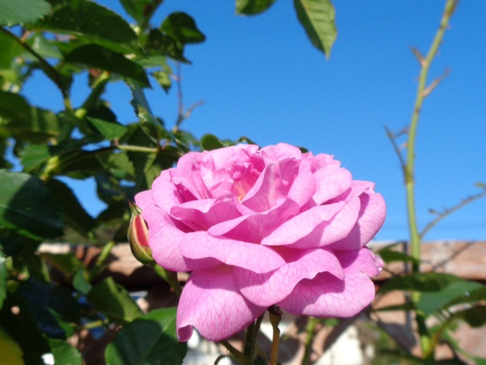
What is the longest measurement of the flower bud casing? Answer: Looks like 0.9 inches.
Would the pink rose go between two walls 1.2 inches apart? Yes or no? Answer: no
Estimate how far from the lens the rose petal near (286,275) is. Answer: The depth is 8.2 inches.
Between the pink rose near (263,235) and the flower bud casing near (139,237), what's the distance? Answer: About 1.8 inches.
Give me the depth of the flower bud casing. Answer: Depth: 9.2 inches.
